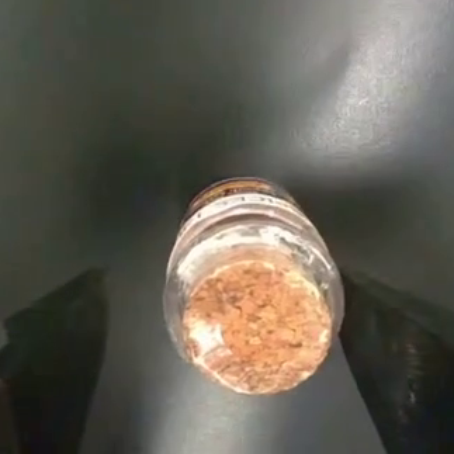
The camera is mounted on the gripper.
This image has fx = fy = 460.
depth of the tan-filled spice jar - 88 millimeters
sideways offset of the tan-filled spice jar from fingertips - Right by 4 millimeters
